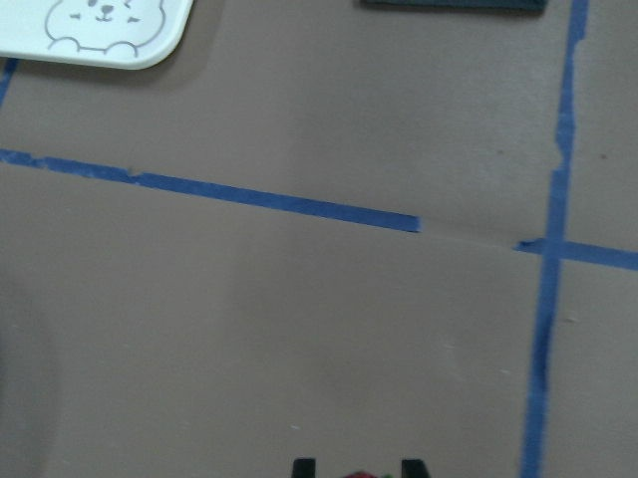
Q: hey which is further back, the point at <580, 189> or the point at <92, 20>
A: the point at <92, 20>
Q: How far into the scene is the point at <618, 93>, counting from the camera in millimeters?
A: 262mm
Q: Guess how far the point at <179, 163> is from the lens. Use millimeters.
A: 302mm
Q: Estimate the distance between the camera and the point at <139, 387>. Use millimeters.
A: 269mm
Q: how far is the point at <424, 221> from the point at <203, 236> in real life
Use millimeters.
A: 134mm
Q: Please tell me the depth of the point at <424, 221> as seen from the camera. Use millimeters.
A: 263mm
